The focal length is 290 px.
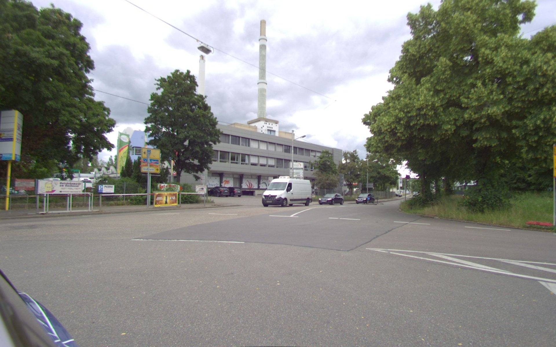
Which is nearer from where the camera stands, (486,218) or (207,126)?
(486,218)

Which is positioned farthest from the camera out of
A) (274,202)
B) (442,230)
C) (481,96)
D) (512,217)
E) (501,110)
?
(274,202)

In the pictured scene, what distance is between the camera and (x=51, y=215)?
44.7ft

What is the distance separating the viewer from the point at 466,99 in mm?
13992

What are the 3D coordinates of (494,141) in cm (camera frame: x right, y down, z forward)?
(1042, -144, 1365)

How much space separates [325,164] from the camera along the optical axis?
167 ft

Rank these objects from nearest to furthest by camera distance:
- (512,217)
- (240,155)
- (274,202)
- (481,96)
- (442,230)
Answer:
(442,230) → (512,217) → (481,96) → (274,202) → (240,155)

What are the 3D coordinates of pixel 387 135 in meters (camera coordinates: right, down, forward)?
(6.53, -2.05, 16.52)

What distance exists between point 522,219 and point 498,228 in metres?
2.11

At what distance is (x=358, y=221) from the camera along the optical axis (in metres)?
13.0

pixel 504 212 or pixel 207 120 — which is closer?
pixel 504 212

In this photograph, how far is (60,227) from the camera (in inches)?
375

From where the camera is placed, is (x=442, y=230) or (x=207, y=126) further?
(x=207, y=126)

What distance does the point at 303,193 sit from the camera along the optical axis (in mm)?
26185

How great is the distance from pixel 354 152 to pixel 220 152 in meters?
26.6

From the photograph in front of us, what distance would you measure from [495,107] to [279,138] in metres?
51.3

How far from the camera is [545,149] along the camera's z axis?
13.6 metres

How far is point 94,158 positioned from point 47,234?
15252 millimetres

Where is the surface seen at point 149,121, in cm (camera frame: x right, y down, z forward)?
(-1042, -422, 2430)

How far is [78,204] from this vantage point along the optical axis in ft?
59.0

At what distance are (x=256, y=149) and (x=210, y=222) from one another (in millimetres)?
47201

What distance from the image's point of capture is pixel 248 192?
195 ft

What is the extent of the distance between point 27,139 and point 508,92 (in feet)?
90.2
